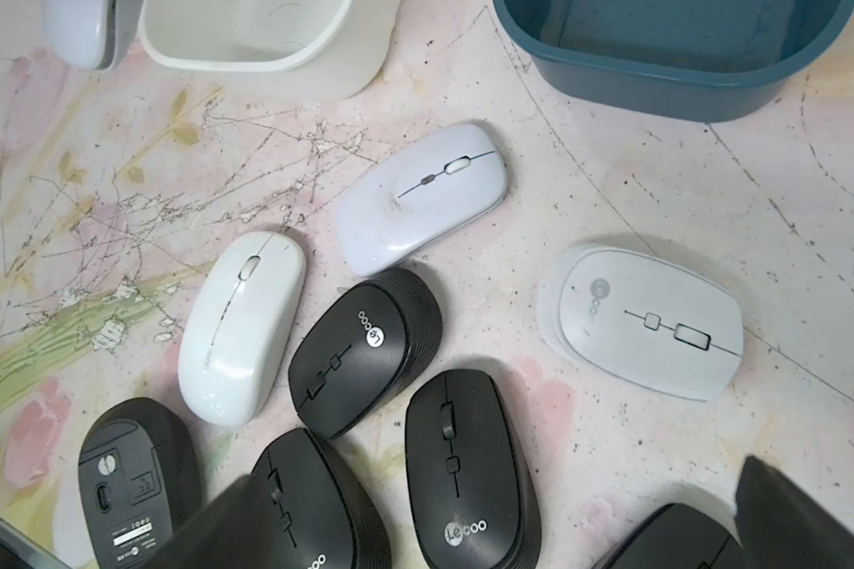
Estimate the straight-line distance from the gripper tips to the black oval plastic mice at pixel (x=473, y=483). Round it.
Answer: 15 centimeters
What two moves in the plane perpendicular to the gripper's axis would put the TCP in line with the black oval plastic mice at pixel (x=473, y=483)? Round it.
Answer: left by 1 centimeter / down by 12 centimeters
